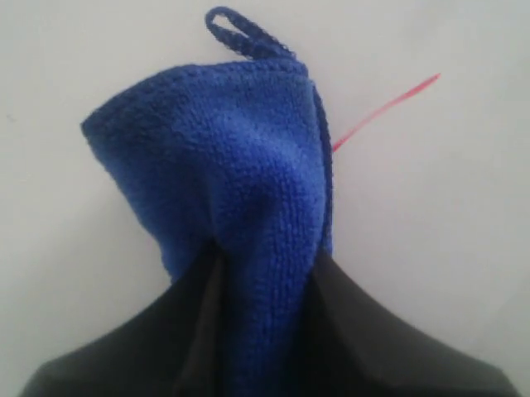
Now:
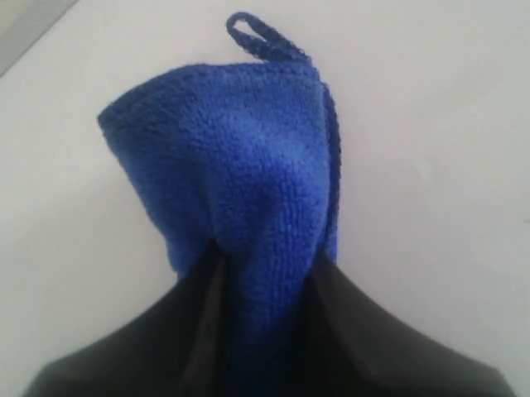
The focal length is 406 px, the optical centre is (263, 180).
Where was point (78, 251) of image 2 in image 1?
out of view
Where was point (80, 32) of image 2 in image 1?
out of view
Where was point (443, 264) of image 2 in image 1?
hidden
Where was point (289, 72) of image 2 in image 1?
moved
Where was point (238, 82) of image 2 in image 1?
moved
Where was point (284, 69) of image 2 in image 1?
moved
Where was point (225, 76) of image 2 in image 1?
moved
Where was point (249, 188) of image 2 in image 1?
moved
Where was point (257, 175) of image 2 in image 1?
moved
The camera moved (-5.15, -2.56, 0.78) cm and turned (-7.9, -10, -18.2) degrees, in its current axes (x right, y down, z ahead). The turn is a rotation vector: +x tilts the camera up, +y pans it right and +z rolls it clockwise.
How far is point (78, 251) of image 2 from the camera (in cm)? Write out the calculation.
Match in image 1: out of view, so can't triangulate
Estimated depth ≈ 18.4 cm
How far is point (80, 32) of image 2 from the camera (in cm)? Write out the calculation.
Match in image 1: out of view, so can't triangulate
Estimated depth ≈ 18.5 cm
